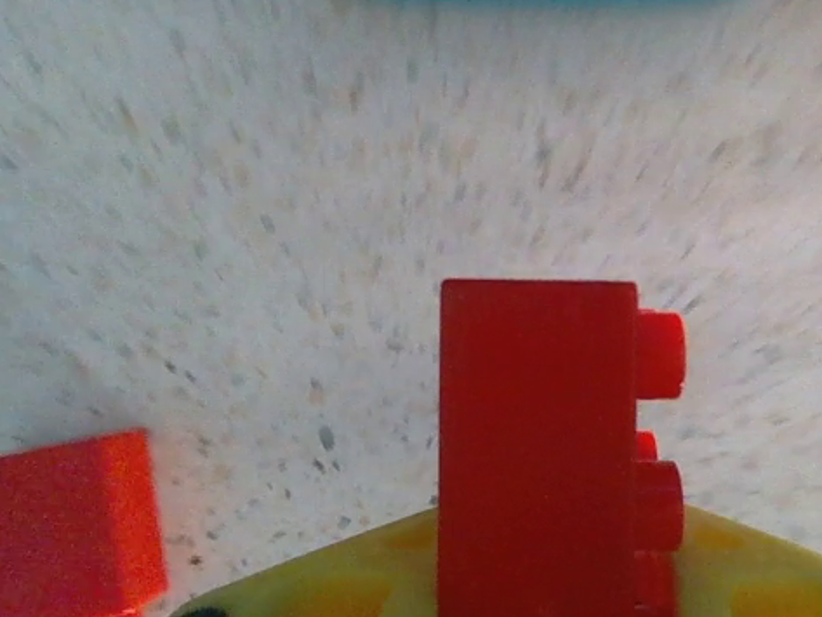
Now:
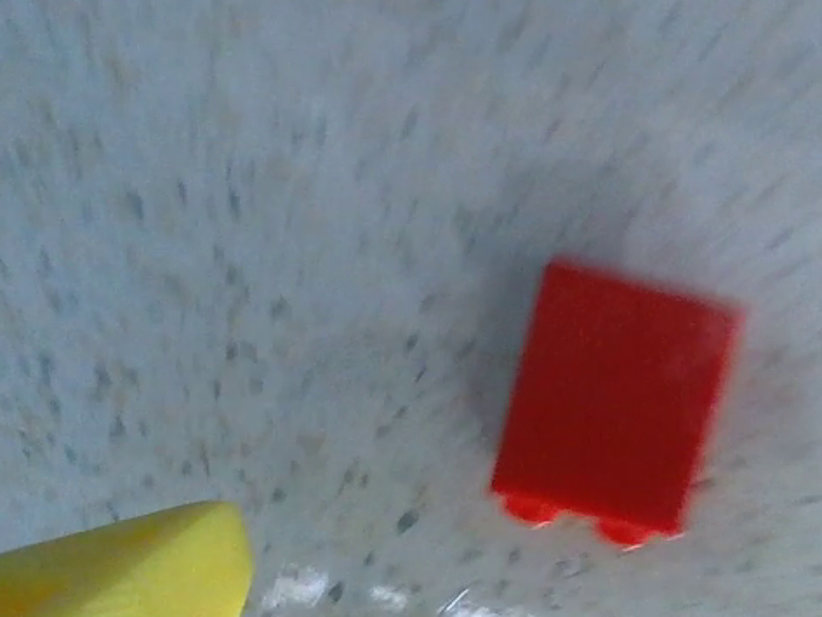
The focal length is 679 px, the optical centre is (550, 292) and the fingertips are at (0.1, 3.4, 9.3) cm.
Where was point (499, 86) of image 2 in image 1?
out of view
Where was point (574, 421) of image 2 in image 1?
[29, 562]
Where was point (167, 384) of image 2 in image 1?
out of view
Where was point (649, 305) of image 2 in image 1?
[62, 455]
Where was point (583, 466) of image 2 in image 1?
[49, 591]
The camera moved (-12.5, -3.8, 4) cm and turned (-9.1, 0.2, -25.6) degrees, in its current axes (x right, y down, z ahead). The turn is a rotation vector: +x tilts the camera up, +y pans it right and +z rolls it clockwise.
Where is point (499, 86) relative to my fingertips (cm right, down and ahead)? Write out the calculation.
Same point in image 1: out of view, so can't triangulate
Estimated depth ≈ 11.5 cm
Right of the camera = (x - centre x) × depth / focal length = (499 - 550) × 11.5 / 679 = -0.9 cm
Down from the camera = (y - centre y) × depth / focal length = (86 - 292) × 11.5 / 679 = -3.5 cm
Offset = (right, down, depth) - fingertips = (-0.9, -3.5, 11.5) - (0.1, 3.4, 9.3) = (-1.0, -6.9, 2.2) cm
If I closed now, would that point be between the fingertips? no
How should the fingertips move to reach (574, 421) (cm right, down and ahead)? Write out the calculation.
Same point in image 1: (29, 562)
Lens distortion: small
With the camera's turn undone = (29, 562) rotated by (9.1, -0.2, 25.6) degrees = (-4, 205)
Disparity in x = -4 - 574 = -578 px
Pixels from centre = -4 - 550 = -554 px
Depth = (focal length × move right - pixels from centre × move ahead) / disparity = (679 × (-12.5) - (-554) × 4) / (-578) = (-8487.5 - (-2216)) / (-578) = -6271.5 / (-578) = 10.9 cm
Right of the camera = (x - centre x) × depth / focal length = (574 - 550) × 10.9 / 679 = 0.4 cm
Down from the camera = (y - centre y) × depth / focal length = (421 - 292) × 10.9 / 679 = 2.1 cm
Offset = (right, down, depth) - fingertips = (0.4, 2.1, 10.9) - (0.1, 3.4, 9.3) = (0.3, -1.3, 1.6) cm
If I closed now, would that point be between the fingertips? no
